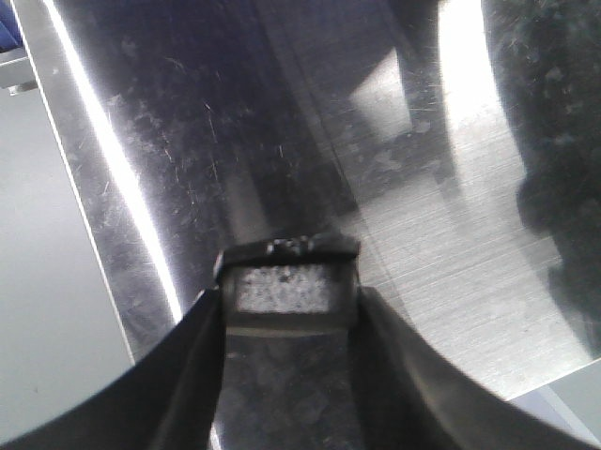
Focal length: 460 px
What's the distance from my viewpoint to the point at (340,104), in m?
It's 0.318m away.
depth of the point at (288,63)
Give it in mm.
It's 322mm away.
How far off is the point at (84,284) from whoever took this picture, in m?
Roughly 1.073m.
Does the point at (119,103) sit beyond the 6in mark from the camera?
Yes.
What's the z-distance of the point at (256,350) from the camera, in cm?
Its depth is about 29.2cm.
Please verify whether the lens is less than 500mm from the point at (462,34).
Yes.
